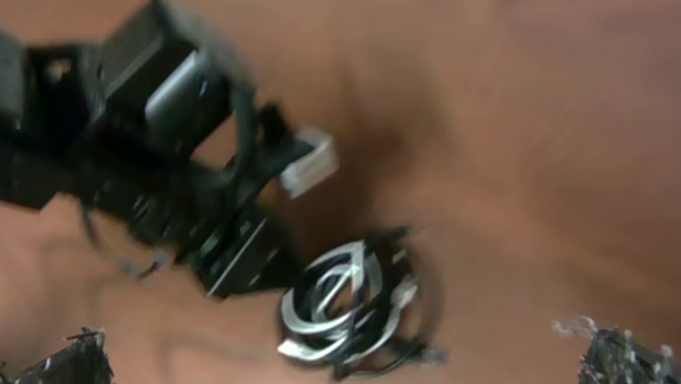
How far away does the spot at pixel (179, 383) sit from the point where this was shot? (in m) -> Approx. 0.399m.
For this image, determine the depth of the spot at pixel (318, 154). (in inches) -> Approx. 12.8in.
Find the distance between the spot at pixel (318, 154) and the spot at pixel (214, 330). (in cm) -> Approx. 19.5cm.
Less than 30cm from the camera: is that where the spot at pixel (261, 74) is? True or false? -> False.
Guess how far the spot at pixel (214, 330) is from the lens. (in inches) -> Approx. 16.2in.
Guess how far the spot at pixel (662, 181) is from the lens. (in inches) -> Approx. 14.1in.
